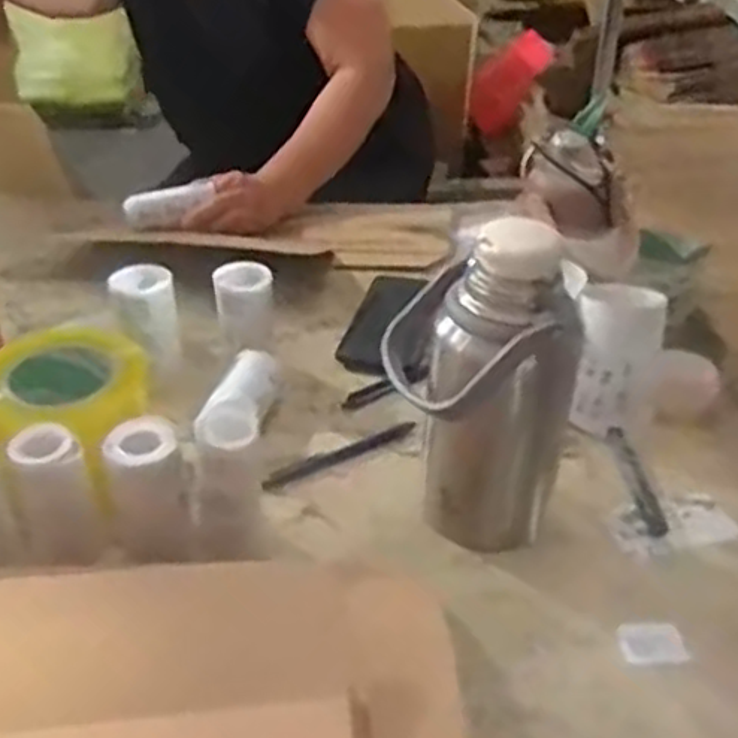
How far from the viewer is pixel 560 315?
1.965ft

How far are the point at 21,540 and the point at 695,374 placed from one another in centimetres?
57.4

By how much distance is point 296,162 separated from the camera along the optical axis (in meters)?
1.228

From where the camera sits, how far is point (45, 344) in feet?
2.432

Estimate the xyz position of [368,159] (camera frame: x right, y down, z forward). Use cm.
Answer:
(-0.1, -33.1, 149.5)

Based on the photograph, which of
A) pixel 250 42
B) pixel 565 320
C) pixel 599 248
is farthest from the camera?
pixel 250 42

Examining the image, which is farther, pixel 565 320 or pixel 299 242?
pixel 299 242

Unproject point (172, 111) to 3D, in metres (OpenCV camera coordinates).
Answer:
(-0.320, -0.420, 1.533)

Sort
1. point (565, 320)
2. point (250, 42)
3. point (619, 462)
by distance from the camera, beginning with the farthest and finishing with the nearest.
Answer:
point (250, 42), point (619, 462), point (565, 320)

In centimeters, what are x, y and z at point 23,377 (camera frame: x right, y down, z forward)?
(-26.9, 0.6, 73.5)

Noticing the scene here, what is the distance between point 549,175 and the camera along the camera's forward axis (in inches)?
35.16

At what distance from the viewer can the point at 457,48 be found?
220.0 cm

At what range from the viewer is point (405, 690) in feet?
1.820

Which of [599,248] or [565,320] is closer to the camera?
[565,320]

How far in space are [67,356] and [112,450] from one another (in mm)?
153

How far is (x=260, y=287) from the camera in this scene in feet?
2.702

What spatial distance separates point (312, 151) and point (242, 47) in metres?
0.391

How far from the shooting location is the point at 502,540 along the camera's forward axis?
69.7 cm

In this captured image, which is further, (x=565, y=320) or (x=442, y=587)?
(x=442, y=587)

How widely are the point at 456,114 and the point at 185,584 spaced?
1936 millimetres

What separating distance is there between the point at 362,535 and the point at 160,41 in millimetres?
1022

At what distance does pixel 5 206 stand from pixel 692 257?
33.00 inches

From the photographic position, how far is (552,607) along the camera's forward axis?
2.172ft
